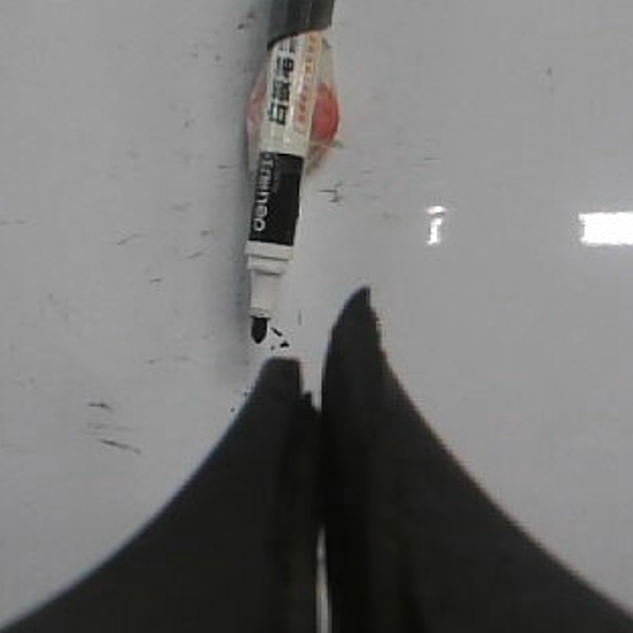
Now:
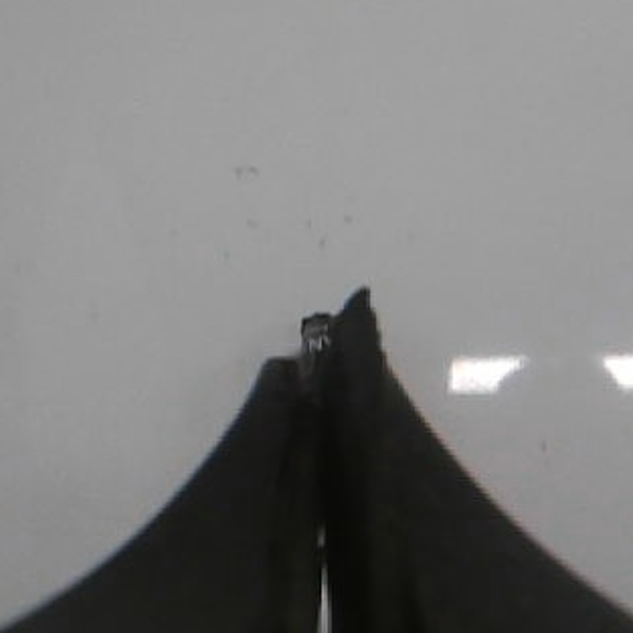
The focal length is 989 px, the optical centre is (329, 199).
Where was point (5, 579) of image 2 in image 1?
out of view
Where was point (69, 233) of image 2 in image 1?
out of view
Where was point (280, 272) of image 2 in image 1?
out of view
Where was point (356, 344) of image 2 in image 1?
on the gripper
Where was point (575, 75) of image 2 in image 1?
out of view
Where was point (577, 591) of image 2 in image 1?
on the gripper
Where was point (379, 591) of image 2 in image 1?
on the gripper
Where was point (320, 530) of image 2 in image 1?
on the gripper
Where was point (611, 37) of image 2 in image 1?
out of view
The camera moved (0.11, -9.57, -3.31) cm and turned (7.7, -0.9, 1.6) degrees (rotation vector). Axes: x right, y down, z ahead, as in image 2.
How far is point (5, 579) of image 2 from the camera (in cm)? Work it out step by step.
In image 1: out of view, so can't triangulate
Estimated depth ~ 36.3 cm
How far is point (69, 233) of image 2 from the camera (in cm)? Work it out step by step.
In image 1: out of view, so can't triangulate
Estimated depth ~ 40.2 cm
